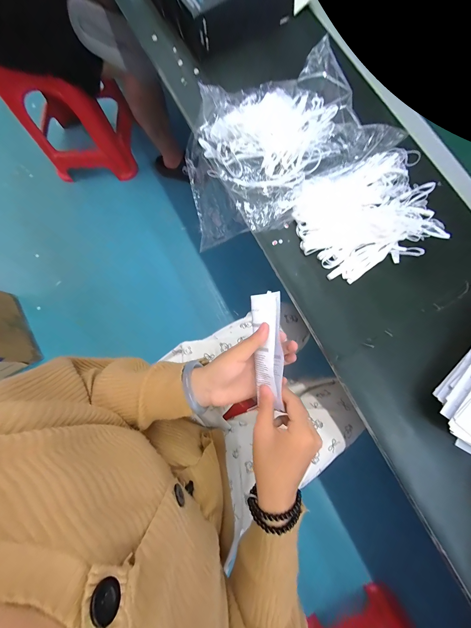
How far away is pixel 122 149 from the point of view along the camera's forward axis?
1.162 meters

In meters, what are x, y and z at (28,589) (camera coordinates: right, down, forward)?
(-0.120, 0.159, 0.138)

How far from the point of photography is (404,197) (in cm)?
35.7

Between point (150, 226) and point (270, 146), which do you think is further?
point (150, 226)

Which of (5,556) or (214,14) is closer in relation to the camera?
(5,556)

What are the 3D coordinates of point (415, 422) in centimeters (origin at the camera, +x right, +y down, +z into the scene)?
(24.5, 14.7, 32.4)

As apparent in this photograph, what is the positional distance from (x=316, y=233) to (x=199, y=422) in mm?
389

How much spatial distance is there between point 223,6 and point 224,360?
0.572m

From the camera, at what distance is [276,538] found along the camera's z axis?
11.19 inches

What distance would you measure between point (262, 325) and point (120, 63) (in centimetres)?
95.6

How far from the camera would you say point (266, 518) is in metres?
0.246

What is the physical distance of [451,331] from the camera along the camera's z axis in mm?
328

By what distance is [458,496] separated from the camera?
0.317m

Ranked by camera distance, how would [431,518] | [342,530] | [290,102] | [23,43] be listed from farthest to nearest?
[342,530] → [23,43] → [290,102] → [431,518]

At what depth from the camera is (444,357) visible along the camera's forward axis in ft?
1.072

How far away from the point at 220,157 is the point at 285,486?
46.7 centimetres

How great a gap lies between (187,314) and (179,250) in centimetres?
37.2

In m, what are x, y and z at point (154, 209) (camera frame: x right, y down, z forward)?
(-0.458, -0.587, 1.345)

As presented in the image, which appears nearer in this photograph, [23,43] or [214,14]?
[214,14]

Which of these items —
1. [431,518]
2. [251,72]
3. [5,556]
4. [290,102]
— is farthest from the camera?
[251,72]

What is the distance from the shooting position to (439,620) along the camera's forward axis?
0.802 meters

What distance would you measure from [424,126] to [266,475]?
0.552m

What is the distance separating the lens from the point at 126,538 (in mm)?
197
